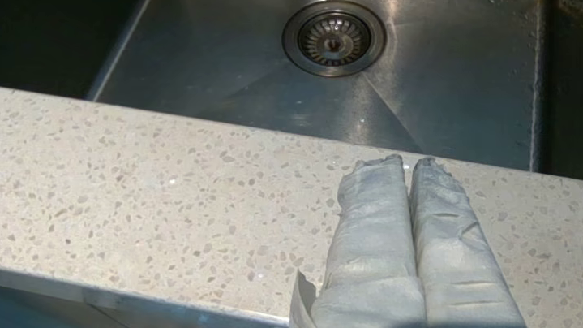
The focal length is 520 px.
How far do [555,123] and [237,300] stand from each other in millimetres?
388

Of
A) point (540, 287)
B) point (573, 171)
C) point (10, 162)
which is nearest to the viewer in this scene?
point (540, 287)

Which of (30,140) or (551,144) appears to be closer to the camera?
(30,140)

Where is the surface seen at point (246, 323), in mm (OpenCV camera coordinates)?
(-20, 72, 236)

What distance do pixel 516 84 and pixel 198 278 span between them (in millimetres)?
447

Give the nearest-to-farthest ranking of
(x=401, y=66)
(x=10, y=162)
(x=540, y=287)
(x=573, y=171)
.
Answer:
(x=540, y=287)
(x=10, y=162)
(x=573, y=171)
(x=401, y=66)

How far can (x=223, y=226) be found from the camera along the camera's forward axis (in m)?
0.257

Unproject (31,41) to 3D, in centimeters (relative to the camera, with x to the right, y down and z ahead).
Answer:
(-23.8, -11.2, 52.2)

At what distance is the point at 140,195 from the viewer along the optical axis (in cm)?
27.1

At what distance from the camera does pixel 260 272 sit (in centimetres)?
24.1

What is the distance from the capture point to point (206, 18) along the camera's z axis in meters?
0.656

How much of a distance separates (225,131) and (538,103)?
392 mm

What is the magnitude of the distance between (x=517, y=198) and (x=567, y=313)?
0.059m

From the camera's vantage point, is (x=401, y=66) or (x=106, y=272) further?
(x=401, y=66)

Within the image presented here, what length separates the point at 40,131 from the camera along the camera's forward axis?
29.9 cm

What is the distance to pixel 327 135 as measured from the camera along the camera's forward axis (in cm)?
54.7

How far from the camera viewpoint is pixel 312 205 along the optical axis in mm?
256

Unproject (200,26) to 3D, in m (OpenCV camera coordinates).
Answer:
(-0.105, -0.161, 0.651)

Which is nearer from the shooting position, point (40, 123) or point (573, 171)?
point (40, 123)

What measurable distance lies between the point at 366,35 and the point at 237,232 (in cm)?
42.3

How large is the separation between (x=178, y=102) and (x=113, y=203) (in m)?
0.335

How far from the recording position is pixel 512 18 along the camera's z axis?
0.608m

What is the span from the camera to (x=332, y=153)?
27.0cm
